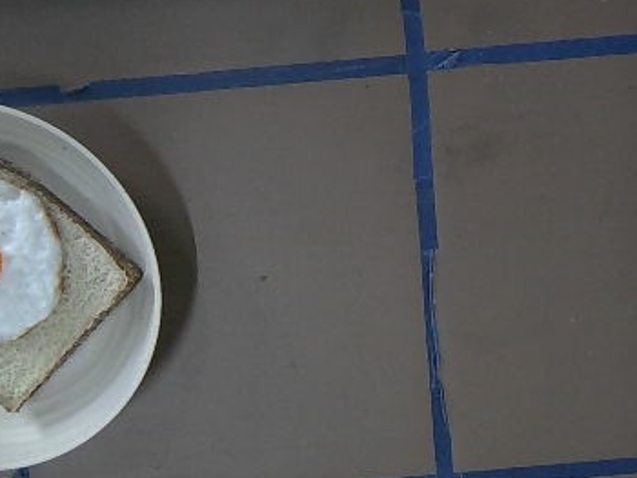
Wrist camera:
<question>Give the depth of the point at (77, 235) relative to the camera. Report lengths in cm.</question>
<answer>46.4 centimetres.</answer>
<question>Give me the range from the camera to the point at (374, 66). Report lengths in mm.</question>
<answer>Depth: 452 millimetres.</answer>
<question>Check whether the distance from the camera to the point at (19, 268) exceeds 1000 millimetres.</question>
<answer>No</answer>
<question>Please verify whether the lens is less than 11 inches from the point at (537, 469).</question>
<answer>No</answer>
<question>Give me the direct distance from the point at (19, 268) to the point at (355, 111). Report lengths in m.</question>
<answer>About 0.194 metres.</answer>
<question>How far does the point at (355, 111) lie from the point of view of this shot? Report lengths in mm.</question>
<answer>457 millimetres or so.</answer>
